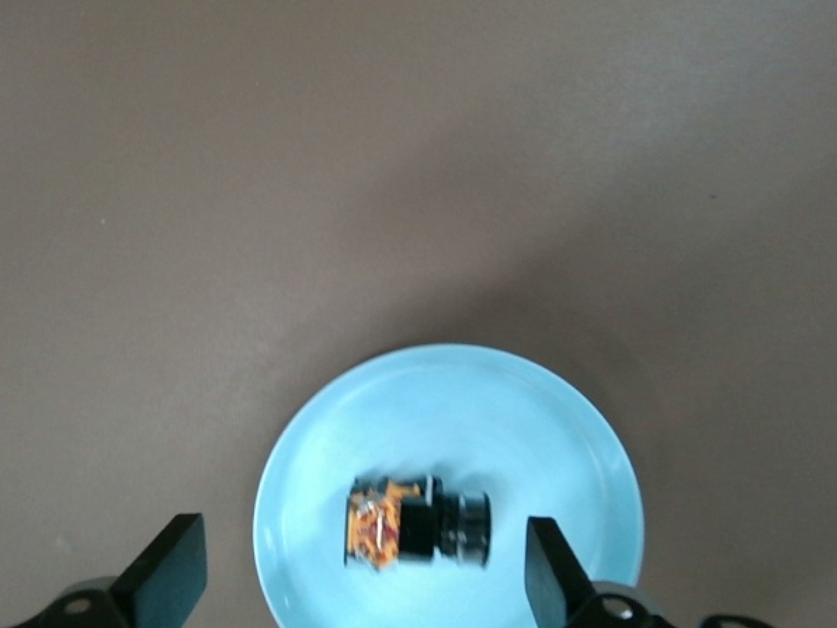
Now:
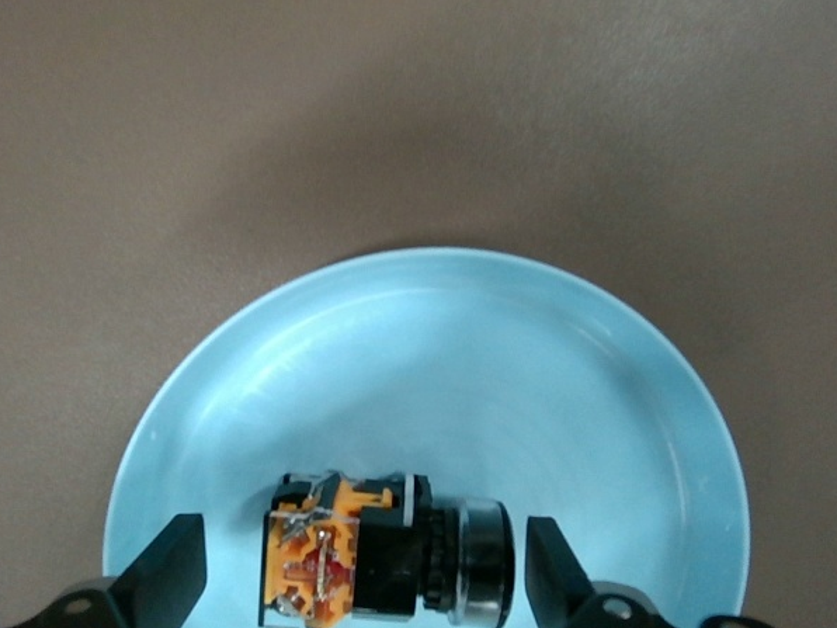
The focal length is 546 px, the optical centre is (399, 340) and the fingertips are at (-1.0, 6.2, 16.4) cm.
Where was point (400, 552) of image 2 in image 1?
[424, 521]
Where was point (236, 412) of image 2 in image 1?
[325, 441]
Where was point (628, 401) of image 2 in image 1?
[563, 425]
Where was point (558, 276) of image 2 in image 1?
[514, 357]
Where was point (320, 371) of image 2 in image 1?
[376, 414]
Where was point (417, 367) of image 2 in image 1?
[434, 410]
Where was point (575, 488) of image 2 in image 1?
[533, 478]
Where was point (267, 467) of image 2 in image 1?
[344, 472]
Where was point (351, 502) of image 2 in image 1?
[396, 492]
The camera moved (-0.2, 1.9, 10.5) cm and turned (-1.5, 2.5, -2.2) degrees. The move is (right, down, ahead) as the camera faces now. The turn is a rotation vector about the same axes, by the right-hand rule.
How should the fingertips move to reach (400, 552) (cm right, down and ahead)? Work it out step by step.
Match in image 1: (424, 521)
Lens distortion: small
Without the rotation = (424, 521) rotated by (1.5, -2.5, 2.2) degrees = (393, 505)
Disparity in y = 505 - 552 = -47 px
Pixels from centre = 505 - 340 = 165 px
Depth = (focal length * move down - pixels from centre * move ahead) / disparity = (546 * 1.9 - 165 * 10.5) / (-47) = (1037.4 - 1732.5) / (-47) = -695.1 / (-47) = 14.8 cm
Right of the camera = (x - centre x) * depth / focal length = (400 - 399) * 14.8 / 546 = 0.0 cm
Down from the camera = (y - centre y) * depth / focal length = (552 - 340) * 14.8 / 546 = 5.7 cm
Offset = (right, down, depth) - fingertips = (0.0, 5.7, 14.8) - (-1.0, 6.2, 16.4) = (1.0, -0.5, -1.6) cm
Between the fingers? yes
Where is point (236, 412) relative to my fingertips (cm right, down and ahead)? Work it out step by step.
Match in image 1: (325, 441)
Lens distortion: small
Without the rotation = (325, 441) rotated by (1.5, -2.5, 2.2) degrees = (297, 424)
Disparity in x = 297 - 236 = 61 px
Pixels from centre = 297 - 399 = -102 px
Depth = (focal length * move right - pixels from centre * move ahead) / disparity = (546 * (-0.2) - (-102) * 10.5) / 61 = (-109.2 - (-1071)) / 61 = 961.8 / 61 = 15.8 cm
Right of the camera = (x - centre x) * depth / focal length = (236 - 399) * 15.8 / 546 = -4.7 cm
Down from the camera = (y - centre y) * depth / focal length = (412 - 340) * 15.8 / 546 = 2.1 cm
Offset = (right, down, depth) - fingertips = (-4.7, 2.1, 15.8) - (-1.0, 6.2, 16.4) = (-3.7, -4.1, -0.6) cm
Between the fingers? no
